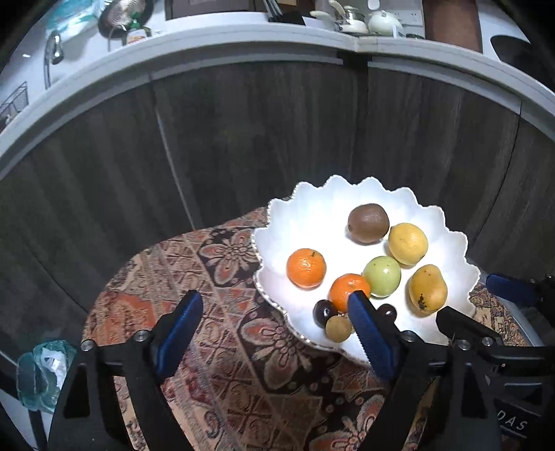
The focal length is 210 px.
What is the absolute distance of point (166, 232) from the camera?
0.402 m

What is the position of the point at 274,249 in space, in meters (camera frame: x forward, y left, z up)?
(0.251, 0.000, -0.016)

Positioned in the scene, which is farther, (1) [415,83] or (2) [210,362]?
(1) [415,83]

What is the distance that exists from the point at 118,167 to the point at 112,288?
0.201 metres

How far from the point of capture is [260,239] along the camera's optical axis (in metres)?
0.236

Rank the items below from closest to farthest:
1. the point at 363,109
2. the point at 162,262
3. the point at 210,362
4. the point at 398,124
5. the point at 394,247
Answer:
the point at 210,362 → the point at 394,247 → the point at 162,262 → the point at 398,124 → the point at 363,109

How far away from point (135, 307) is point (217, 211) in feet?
0.857

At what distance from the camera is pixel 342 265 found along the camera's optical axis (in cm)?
27.2

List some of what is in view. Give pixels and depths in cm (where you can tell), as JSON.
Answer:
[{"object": "small round table", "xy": [215, 347], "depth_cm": 20.5}, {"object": "white scalloped plate", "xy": [312, 201], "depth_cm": 30.9}, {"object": "white counter", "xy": [208, 34]}, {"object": "plastic bag", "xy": [41, 371]}]

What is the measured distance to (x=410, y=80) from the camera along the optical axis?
26.6cm

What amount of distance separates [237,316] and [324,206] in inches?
7.84

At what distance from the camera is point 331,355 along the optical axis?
0.635ft

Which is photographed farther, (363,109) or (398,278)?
(363,109)

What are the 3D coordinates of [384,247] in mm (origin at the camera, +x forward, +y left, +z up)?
(285, -161, -17)

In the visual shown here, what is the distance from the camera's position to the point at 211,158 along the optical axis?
0.364m

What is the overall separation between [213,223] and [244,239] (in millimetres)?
157

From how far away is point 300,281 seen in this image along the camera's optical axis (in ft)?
0.759

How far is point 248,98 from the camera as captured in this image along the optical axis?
1.061 feet
